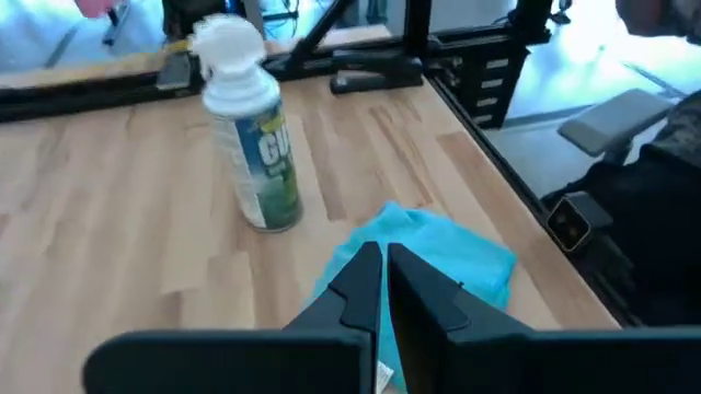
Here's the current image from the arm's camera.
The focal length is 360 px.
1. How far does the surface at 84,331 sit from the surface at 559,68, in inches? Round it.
Roughly 113 in.
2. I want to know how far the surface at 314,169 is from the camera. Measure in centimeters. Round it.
Roughly 47 cm.
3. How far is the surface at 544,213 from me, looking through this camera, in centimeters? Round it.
Roughly 40 cm.
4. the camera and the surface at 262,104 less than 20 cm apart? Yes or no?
No.
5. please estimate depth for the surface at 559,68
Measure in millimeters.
Roughly 2421 mm.
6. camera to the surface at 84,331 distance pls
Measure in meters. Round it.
Roughly 0.32 m.
